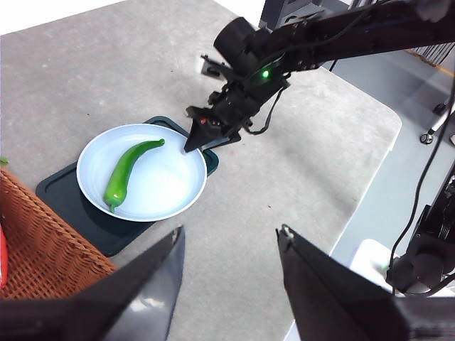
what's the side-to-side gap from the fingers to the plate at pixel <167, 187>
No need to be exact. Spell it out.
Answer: four inches to the left
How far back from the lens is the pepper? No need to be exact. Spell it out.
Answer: twenty-one inches
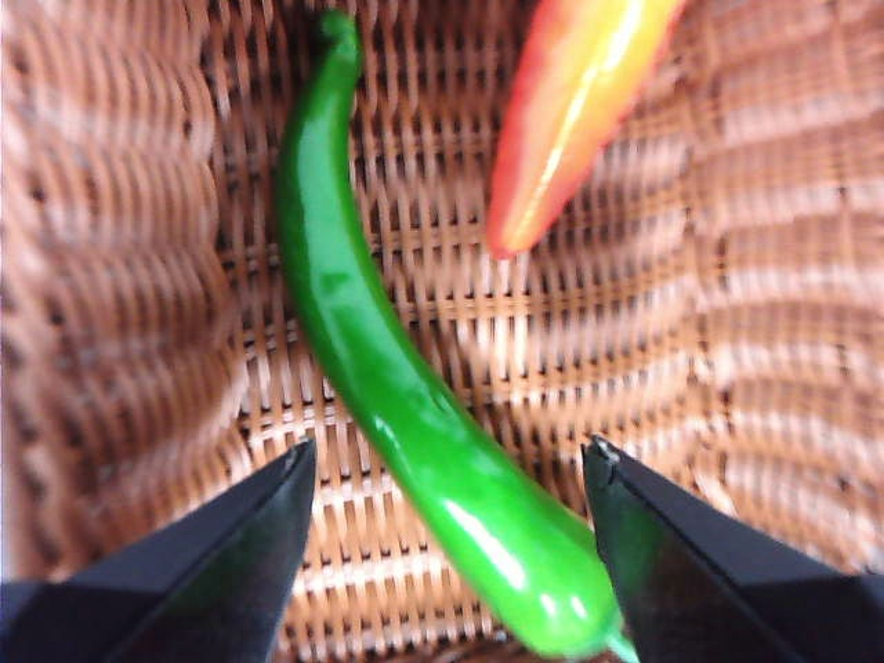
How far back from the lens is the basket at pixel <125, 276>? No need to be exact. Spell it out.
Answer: five inches
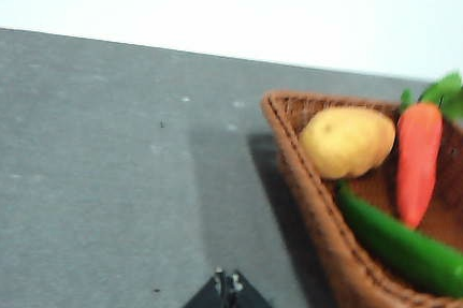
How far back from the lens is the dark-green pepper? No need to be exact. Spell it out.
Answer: thirteen inches
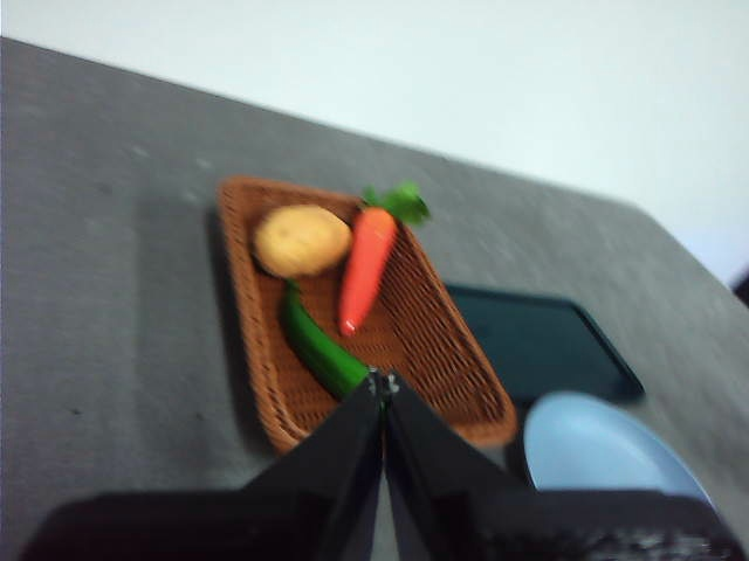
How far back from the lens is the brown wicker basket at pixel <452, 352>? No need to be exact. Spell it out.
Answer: seventeen inches
